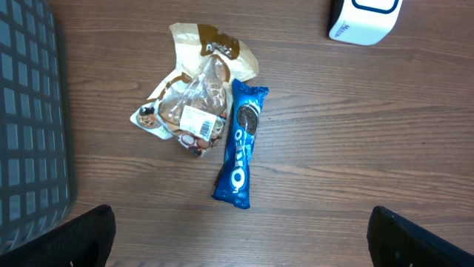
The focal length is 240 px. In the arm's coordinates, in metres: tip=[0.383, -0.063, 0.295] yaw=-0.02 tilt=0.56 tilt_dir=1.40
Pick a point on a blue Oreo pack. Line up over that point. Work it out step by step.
Blue Oreo pack: pixel (232, 188)
Where the gripper would land: (220, 172)
Offset right in the picture ≈ 0.018 m
Offset up in the picture ≈ -0.023 m
Picture right, in the arm's axes = (cos(yaw), sin(yaw)) = (cos(-0.02), sin(-0.02)) = (1.000, -0.020)
Picture up, in the arm's axes = (-sin(yaw), cos(yaw)) = (0.020, 1.000)
Move = offset right × picture right + offset up × picture up = 0.018 × (1.000, -0.020) + (-0.023) × (0.020, 1.000) = (0.018, -0.023) m
New position = tip + move = (0.383, -0.063) + (0.018, -0.023) = (0.401, -0.086) m
Distance to move = √(0.018² + (-0.023)²) = 0.029 m
Lined up already (within 0.02 m)? 0.029 ≥ 0.02, so no
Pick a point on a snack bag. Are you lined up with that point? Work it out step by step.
Snack bag: pixel (216, 59)
Where the gripper would land: (220, 172)
Offset right in the picture ≈ -0.009 m
Offset up in the picture ≈ 0.172 m
Picture right, in the arm's axes = (cos(yaw), sin(yaw)) = (cos(-0.02), sin(-0.02)) = (1.000, -0.020)
Picture up, in the arm's axes = (-sin(yaw), cos(yaw)) = (0.020, 1.000)
Move = offset right × picture right + offset up × picture up = -0.009 × (1.000, -0.020) + 0.172 × (0.020, 1.000) = (-0.006, 0.172) m
New position = tip + move = (0.383, -0.063) + (-0.006, 0.172) = (0.377, 0.109) m
Distance to move = √((-0.006)² + 0.172²) = 0.172 m
Lined up (within 0.02 m)? 0.172 ≥ 0.02, so no
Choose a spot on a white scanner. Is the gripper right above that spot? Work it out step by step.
White scanner: pixel (364, 18)
Where the gripper would land: (220, 172)
Offset right in the picture ≈ 0.217 m
Offset up in the picture ≈ 0.239 m
Picture right, in the arm's axes = (cos(yaw), sin(yaw)) = (cos(-0.02), sin(-0.02)) = (1.000, -0.020)
Picture up, in the arm's axes = (-sin(yaw), cos(yaw)) = (0.020, 1.000)
Move = offset right × picture right + offset up × picture up = 0.217 × (1.000, -0.020) + 0.239 × (0.020, 1.000) = (0.222, 0.235) m
New position = tip + move = (0.383, -0.063) + (0.222, 0.235) = (0.605, 0.172) m
Distance to move = √(0.222² + 0.235²) = 0.323 m
Lined up (within 0.02 m)? 0.323 ≥ 0.02, so no
